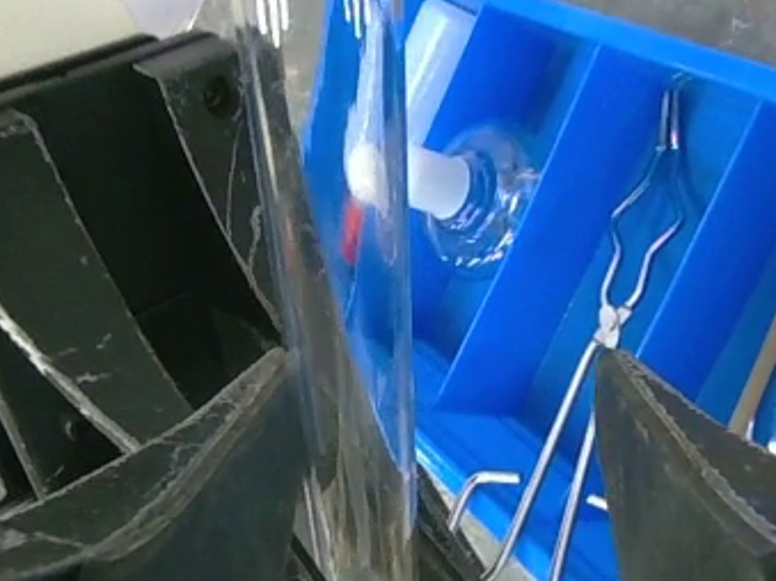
Operator: how far is the hand from the test tube near column 301, row 74 at the finger tips
Robot: Roughly 2.5 in.
